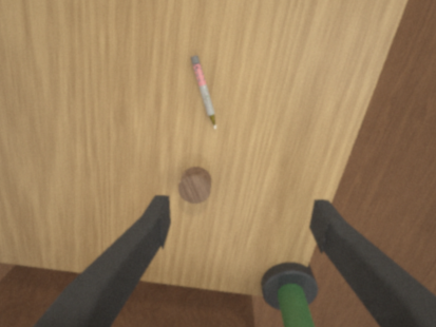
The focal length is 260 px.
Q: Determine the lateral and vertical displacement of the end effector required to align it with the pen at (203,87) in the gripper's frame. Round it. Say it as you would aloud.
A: Left by three centimetres / up by two centimetres.
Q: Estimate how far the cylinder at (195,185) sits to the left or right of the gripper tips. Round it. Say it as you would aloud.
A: Left by five centimetres.
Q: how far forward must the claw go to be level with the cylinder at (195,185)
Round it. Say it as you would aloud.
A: Eighteen centimetres.
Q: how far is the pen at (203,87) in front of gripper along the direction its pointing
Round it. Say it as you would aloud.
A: Twenty centimetres.
